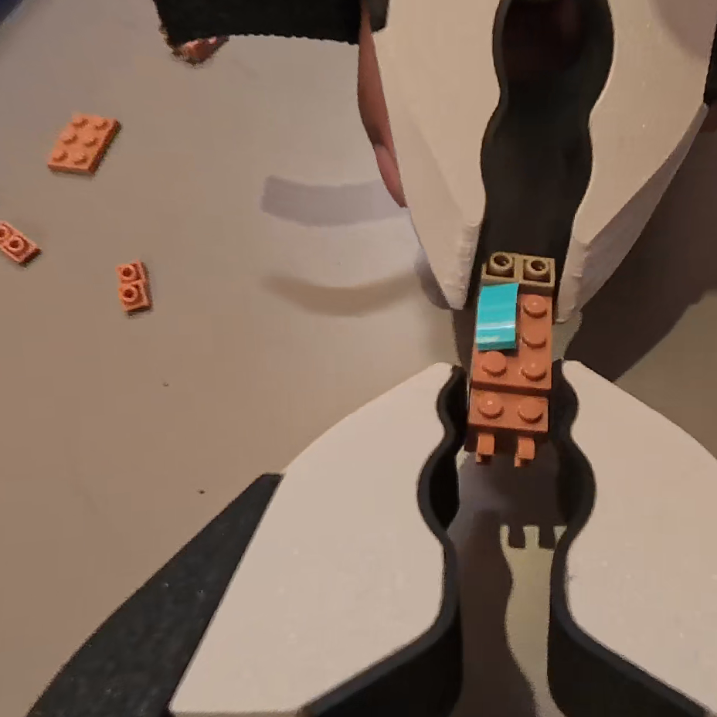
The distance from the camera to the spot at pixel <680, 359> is 0.162 m.
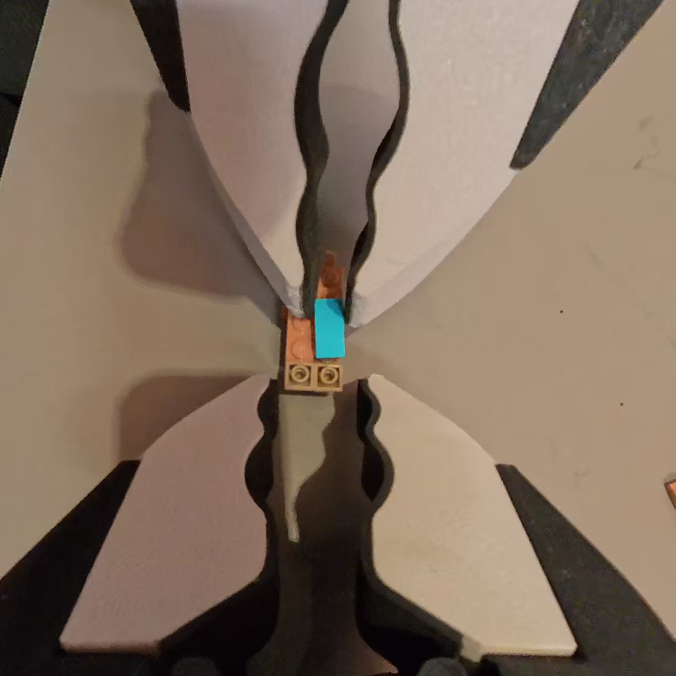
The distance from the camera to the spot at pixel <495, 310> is 0.169 m.
